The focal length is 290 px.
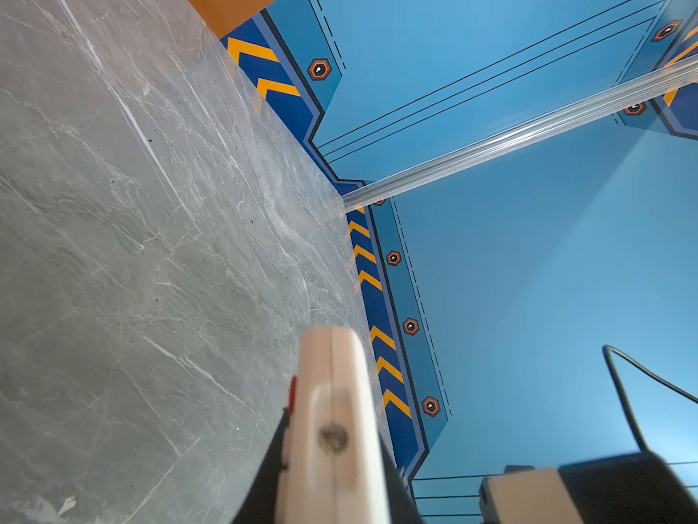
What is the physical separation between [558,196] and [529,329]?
0.338 m

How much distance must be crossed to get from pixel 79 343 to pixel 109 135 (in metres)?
0.153

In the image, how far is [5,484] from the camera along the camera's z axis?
127 mm

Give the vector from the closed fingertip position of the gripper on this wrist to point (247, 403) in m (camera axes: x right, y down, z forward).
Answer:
(-0.097, 0.085, 0.199)

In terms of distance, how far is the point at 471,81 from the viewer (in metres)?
0.673

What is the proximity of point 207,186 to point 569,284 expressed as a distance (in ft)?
2.759

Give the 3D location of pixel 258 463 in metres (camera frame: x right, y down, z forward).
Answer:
(-0.091, 0.186, 0.287)

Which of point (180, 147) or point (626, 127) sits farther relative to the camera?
point (626, 127)

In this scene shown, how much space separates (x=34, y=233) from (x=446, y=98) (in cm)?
75.9

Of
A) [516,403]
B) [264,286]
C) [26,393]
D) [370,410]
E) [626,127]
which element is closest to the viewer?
[370,410]

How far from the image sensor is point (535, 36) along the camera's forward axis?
0.607m

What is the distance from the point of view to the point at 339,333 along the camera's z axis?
6.6cm

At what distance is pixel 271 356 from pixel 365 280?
1.976 feet

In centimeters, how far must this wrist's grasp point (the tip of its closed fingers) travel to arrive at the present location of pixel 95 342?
17.4

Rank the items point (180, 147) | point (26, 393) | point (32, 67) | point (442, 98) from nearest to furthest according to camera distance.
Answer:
point (26, 393) < point (32, 67) < point (180, 147) < point (442, 98)

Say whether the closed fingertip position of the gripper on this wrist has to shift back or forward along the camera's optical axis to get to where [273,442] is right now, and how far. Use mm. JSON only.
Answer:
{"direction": "back", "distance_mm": 17}

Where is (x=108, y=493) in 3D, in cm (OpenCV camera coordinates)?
(-14.2, 12.8, 16.5)

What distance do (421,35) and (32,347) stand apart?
2.176 ft

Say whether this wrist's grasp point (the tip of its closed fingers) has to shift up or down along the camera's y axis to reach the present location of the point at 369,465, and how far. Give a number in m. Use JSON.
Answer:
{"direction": "up", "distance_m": 0.020}

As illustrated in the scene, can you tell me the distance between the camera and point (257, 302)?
0.353 meters

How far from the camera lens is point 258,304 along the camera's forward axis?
355 mm

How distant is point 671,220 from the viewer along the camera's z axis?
73.5 cm

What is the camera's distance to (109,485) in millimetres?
165

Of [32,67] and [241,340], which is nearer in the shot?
[32,67]

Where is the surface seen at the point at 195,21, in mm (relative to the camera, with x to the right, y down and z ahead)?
(-211, -308, 380)

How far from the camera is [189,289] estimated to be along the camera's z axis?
10.13 inches

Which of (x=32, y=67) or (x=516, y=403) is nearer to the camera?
(x=32, y=67)
